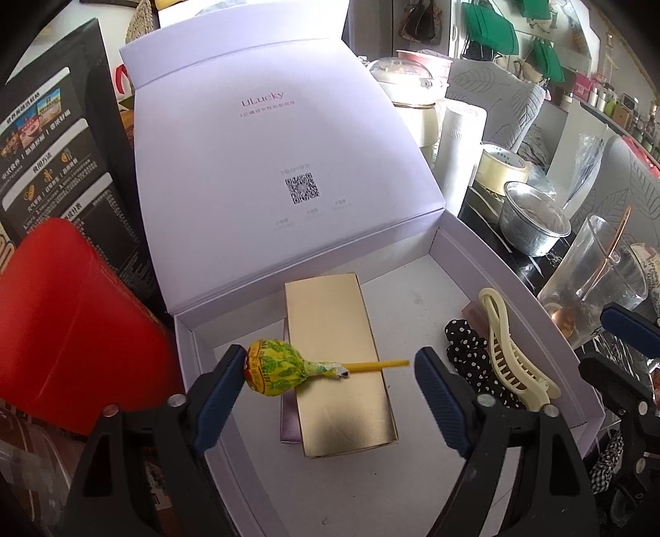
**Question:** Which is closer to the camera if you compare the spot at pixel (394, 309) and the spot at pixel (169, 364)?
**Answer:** the spot at pixel (169, 364)

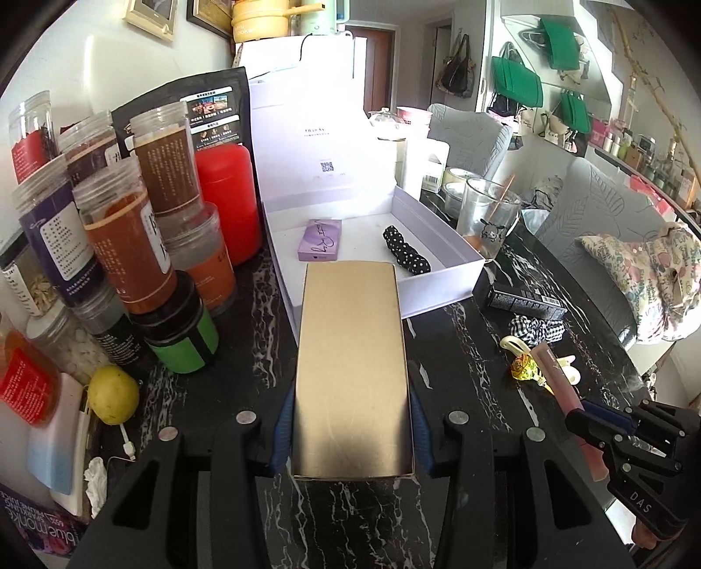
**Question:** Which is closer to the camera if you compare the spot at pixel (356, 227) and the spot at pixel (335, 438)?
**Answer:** the spot at pixel (335, 438)

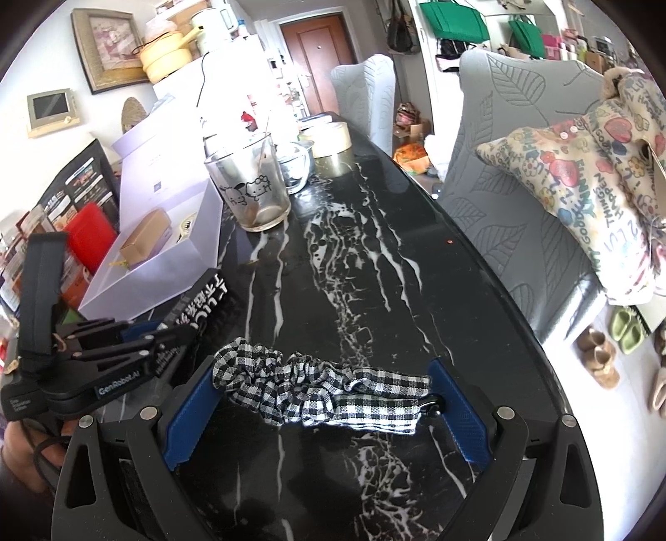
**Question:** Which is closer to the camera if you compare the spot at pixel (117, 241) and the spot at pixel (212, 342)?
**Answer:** the spot at pixel (212, 342)

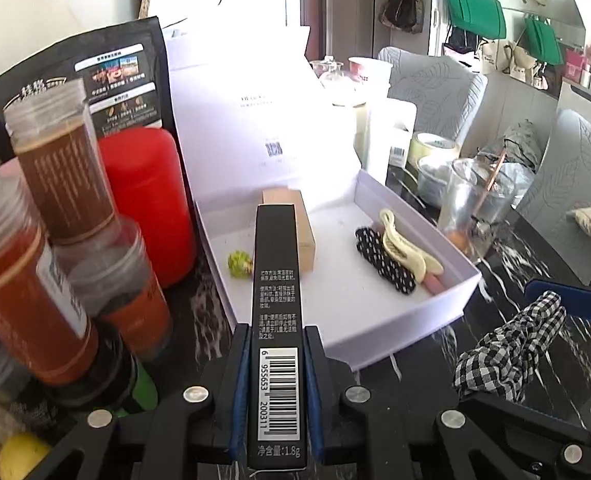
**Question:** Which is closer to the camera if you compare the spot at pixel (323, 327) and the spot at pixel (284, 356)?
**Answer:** the spot at pixel (284, 356)

